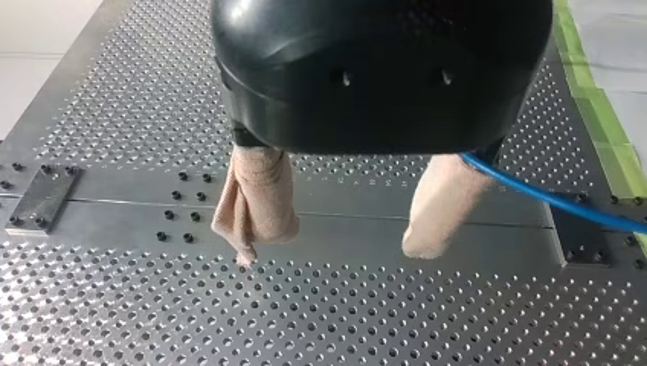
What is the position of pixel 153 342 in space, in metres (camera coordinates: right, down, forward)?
(-0.172, 0.142, 0.455)

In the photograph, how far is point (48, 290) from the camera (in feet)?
1.605

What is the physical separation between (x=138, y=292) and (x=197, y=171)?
17.5 centimetres

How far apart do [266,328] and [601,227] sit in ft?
1.319

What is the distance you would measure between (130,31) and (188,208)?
406mm

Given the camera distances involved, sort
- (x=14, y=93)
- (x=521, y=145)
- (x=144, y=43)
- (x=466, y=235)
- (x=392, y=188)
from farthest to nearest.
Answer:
(x=14, y=93)
(x=144, y=43)
(x=521, y=145)
(x=392, y=188)
(x=466, y=235)

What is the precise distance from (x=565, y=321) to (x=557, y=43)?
508 millimetres

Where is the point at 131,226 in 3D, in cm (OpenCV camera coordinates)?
(-23.0, 3.4, 54.3)

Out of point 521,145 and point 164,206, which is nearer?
point 164,206

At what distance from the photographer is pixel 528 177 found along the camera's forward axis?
595 mm

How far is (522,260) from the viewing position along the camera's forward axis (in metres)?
0.520

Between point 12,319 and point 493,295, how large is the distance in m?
0.494

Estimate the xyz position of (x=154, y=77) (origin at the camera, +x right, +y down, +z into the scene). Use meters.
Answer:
(-0.268, -0.186, 0.718)

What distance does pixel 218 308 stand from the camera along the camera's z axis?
0.478m

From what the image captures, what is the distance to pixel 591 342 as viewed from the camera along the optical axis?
460mm

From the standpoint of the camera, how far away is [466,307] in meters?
0.483

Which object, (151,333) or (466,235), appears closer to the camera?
(151,333)

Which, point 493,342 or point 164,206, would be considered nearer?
point 493,342

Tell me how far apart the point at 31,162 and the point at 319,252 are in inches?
15.76

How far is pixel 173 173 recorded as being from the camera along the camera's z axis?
23.45 inches

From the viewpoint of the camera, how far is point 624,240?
0.536 m

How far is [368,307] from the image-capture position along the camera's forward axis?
48.1cm

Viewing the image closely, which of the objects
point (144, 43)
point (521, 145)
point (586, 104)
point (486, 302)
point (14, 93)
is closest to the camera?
point (486, 302)
